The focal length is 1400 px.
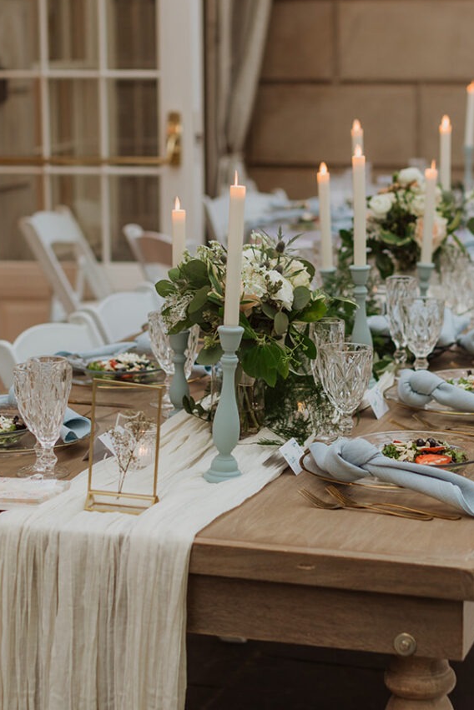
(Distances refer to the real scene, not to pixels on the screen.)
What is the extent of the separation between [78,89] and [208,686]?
125 inches

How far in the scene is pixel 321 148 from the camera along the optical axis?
25.5 feet

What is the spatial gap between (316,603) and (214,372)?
668mm

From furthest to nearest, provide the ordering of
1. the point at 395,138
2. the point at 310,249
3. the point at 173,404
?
1. the point at 395,138
2. the point at 310,249
3. the point at 173,404

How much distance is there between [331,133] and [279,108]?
1.08 feet

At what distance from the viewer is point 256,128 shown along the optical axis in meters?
7.83

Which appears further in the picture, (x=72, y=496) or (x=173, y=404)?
(x=173, y=404)

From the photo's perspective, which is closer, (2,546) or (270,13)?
(2,546)

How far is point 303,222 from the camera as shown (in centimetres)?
528

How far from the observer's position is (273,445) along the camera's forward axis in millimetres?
2326

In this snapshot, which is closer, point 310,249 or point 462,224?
point 310,249

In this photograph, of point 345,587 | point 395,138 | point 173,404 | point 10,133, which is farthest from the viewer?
point 395,138

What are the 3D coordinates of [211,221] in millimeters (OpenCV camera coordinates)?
(-108, -569, 5948)

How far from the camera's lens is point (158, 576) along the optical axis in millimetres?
1920

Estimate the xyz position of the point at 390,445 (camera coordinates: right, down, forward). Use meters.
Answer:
(0.24, 0.14, 2.21)

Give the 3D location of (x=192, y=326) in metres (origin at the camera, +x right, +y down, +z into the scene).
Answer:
(-0.08, -0.05, 2.40)

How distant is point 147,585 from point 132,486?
0.23m

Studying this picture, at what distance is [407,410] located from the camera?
2.63m

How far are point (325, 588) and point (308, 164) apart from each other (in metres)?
6.11

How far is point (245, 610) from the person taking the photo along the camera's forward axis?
1918 mm

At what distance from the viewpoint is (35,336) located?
3.17 metres

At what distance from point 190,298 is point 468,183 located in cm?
280

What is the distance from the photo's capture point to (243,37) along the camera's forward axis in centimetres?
756
